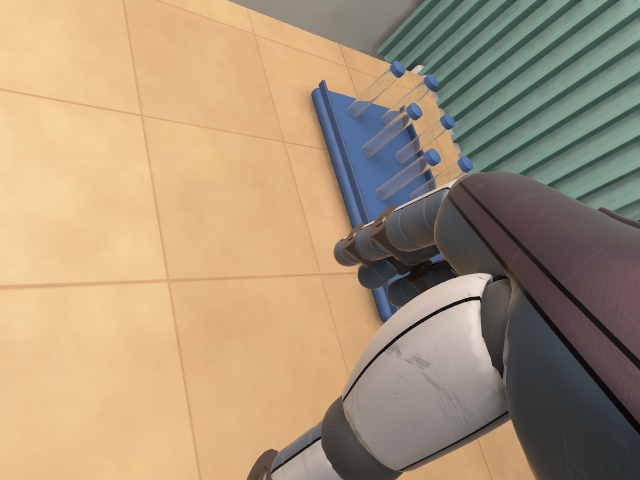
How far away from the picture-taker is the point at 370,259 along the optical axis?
0.165 meters

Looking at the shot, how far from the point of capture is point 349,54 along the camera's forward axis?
109.7 centimetres

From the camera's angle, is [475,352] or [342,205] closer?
[475,352]

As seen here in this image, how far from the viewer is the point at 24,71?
0.585 meters

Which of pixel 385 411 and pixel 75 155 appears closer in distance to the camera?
pixel 385 411

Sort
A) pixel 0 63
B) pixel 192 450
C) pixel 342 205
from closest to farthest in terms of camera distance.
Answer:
pixel 192 450
pixel 0 63
pixel 342 205

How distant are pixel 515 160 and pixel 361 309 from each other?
1.106m

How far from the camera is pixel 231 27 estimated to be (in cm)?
87.2

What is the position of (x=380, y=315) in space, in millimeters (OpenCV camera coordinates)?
(100, 125, 773)

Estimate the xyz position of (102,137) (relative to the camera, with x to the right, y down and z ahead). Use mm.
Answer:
(-286, -135, 611)

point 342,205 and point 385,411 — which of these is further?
point 342,205

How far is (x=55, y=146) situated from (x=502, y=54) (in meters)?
1.502

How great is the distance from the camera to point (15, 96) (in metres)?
0.564

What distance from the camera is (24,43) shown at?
0.601 meters

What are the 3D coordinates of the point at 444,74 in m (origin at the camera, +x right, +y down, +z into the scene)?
(0.477, -0.634, 1.783)

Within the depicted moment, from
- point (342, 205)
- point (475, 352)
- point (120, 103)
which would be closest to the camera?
point (475, 352)

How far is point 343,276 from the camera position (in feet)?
2.533

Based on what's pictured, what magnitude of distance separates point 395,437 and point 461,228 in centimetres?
4.3

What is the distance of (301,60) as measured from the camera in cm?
96.6

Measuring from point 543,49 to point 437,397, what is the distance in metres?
1.710

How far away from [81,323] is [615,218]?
0.530 m

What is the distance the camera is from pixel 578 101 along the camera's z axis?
1.415 meters

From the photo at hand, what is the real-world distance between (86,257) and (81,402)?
160 millimetres
